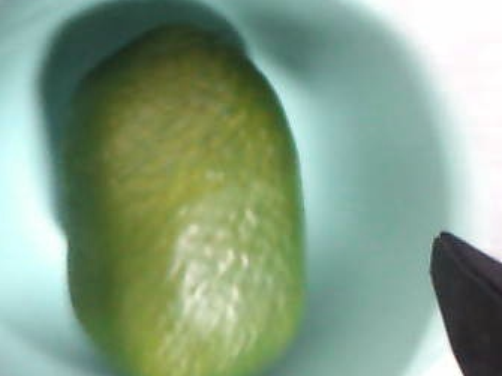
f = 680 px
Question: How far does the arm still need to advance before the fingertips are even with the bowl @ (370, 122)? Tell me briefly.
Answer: About 0.055 metres along the axis.

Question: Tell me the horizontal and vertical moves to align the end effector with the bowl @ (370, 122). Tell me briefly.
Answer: Move 0.042 metres to the right and 0.003 metres up.

